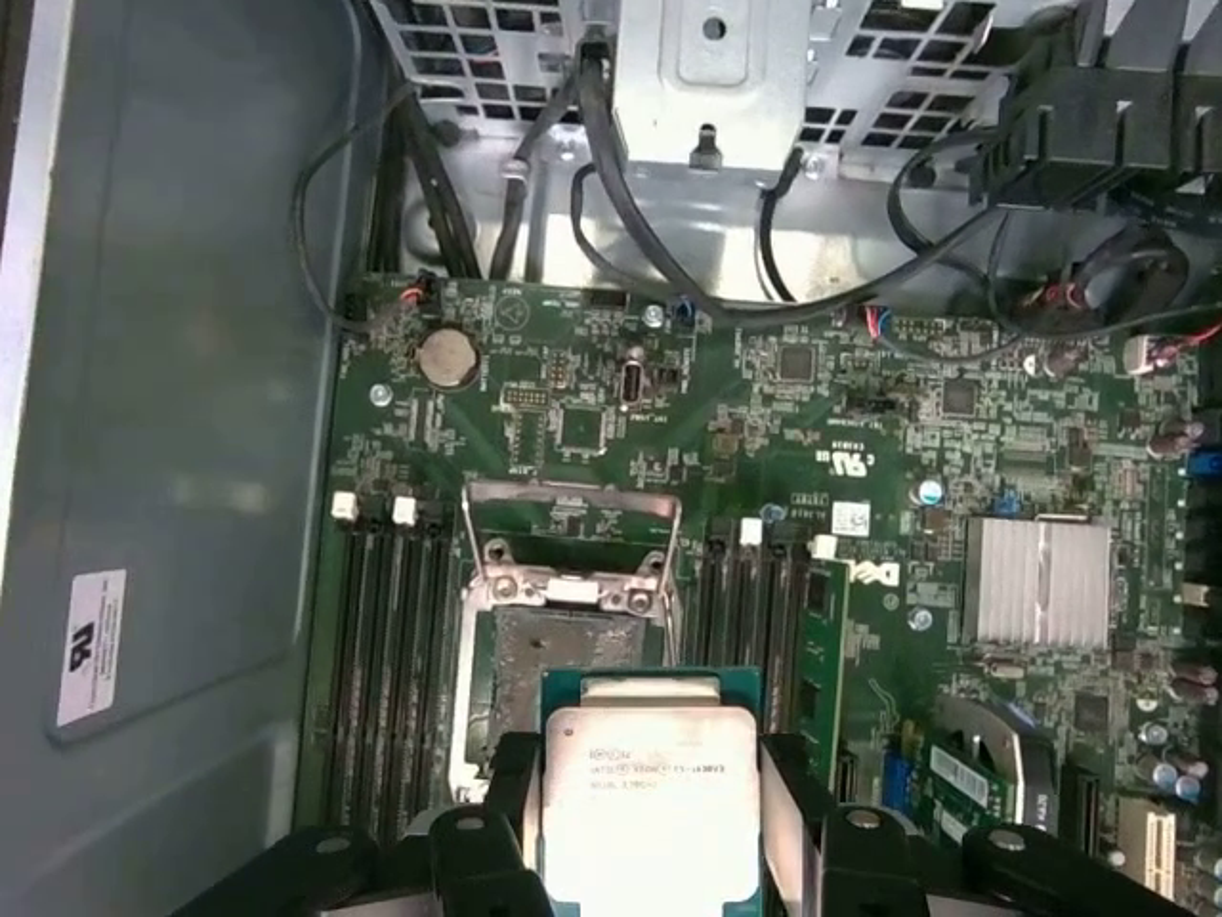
The true width of the finned silver heatsink at (1037, 591) is 4.6 cm.
A straight line from the motherboard at (596, 478) to the finned silver heatsink at (1037, 591) would be 15.2 cm long.
The distance between the lens and the finned silver heatsink at (1037, 591) is 25.0 cm.
